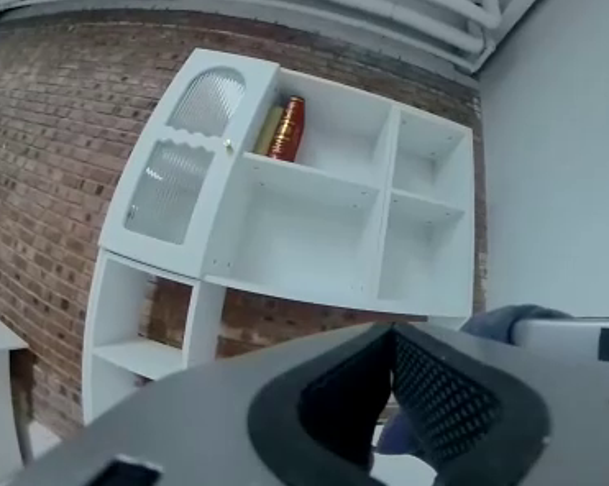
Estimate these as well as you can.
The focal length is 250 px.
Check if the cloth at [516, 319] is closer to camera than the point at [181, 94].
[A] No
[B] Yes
B

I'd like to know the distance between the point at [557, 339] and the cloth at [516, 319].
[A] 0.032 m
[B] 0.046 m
A

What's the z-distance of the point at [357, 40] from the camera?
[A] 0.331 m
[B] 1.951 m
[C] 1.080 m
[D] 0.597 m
C

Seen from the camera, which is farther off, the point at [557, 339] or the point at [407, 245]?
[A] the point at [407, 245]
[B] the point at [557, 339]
A

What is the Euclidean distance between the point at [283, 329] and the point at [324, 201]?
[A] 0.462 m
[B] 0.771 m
A

